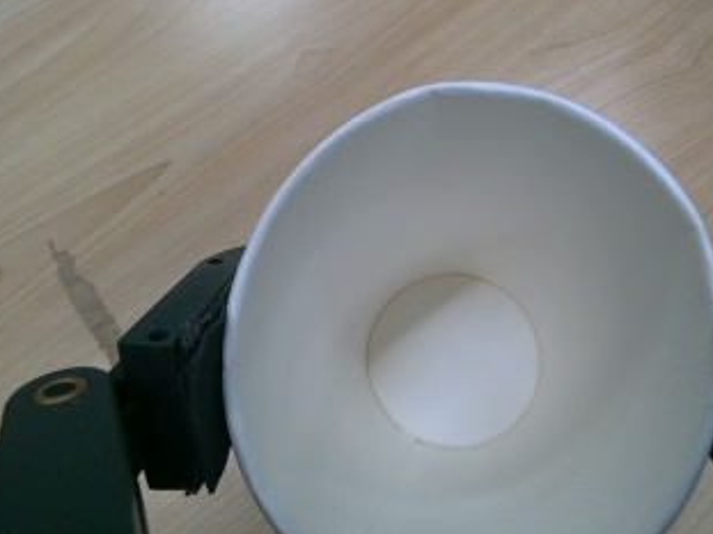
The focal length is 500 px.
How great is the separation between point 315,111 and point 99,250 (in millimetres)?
99

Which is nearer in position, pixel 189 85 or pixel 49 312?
pixel 49 312

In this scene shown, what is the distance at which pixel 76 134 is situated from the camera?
209 millimetres

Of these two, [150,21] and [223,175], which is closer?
[223,175]

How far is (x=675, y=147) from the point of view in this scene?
192mm

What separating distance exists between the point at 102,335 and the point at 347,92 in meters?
0.13

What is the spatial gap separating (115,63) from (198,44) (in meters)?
0.04

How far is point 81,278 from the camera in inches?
7.47

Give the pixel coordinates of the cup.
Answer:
(450,223)

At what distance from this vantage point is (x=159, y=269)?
0.620ft

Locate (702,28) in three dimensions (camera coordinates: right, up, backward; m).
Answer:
(0.155, 0.107, -0.209)

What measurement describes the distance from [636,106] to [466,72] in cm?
7.3

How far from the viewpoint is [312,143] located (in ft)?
0.66

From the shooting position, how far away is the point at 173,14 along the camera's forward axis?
0.23 meters

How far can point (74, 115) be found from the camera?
0.21m

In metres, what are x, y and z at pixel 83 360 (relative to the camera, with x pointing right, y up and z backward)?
(-0.094, -0.033, -0.180)

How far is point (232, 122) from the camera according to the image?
0.21m
